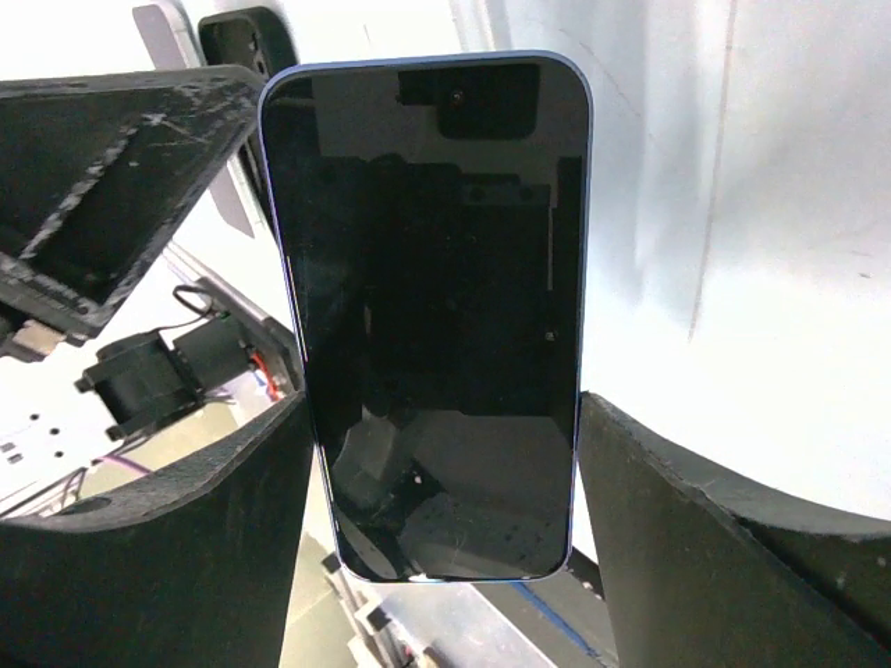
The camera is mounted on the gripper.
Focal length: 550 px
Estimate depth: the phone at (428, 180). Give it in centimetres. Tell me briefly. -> The camera is separated from the phone at (428, 180) by 12 cm.
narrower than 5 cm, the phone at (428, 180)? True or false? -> false
